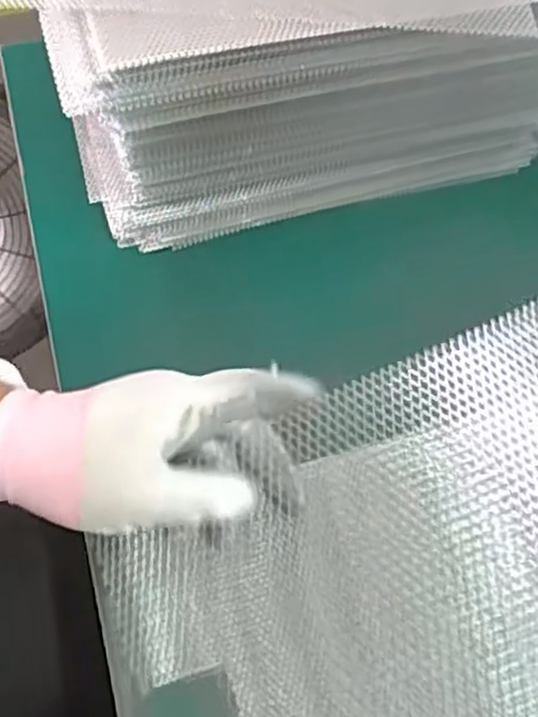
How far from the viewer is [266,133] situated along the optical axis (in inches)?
18.20

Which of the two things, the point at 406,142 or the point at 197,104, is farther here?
the point at 406,142

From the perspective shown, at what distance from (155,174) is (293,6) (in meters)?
0.193

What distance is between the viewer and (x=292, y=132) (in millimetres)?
472

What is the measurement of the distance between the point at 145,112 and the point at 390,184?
23.3cm

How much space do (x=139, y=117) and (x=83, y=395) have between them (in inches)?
6.71

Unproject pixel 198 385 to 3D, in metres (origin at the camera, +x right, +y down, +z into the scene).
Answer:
(-0.035, 0.011, 0.353)

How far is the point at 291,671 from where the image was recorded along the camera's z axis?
40.4 cm

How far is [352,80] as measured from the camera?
443 millimetres

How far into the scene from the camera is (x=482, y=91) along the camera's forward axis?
19.87 inches

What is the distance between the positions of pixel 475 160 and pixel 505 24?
0.532 ft

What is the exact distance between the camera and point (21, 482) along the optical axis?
0.337 metres

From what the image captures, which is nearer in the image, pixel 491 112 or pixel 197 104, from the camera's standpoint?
pixel 197 104

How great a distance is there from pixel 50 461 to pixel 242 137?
23.9 centimetres

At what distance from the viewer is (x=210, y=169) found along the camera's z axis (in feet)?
1.560

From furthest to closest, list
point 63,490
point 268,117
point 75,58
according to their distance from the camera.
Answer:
point 268,117
point 75,58
point 63,490

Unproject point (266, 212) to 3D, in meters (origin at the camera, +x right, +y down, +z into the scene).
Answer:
(-0.003, -0.112, 0.542)

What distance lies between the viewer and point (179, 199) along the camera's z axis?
496 mm

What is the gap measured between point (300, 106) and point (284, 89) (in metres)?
0.025

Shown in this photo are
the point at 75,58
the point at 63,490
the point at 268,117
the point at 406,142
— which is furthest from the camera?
the point at 406,142

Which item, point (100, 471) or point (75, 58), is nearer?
point (100, 471)

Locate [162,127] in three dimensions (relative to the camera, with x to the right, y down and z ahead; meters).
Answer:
(-0.064, -0.142, 0.424)

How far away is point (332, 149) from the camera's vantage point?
50.8 cm
